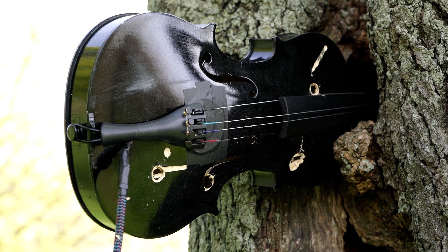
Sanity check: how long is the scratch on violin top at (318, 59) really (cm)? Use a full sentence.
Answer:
A ruler laid along the scratch on violin top at (318, 59) would read about 3.9 cm.
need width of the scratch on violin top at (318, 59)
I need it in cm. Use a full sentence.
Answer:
To fit around the scratch on violin top at (318, 59), the fingers should spread 0.5 cm.
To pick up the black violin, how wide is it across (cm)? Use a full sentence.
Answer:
The breadth of the black violin is about 18.6 cm.
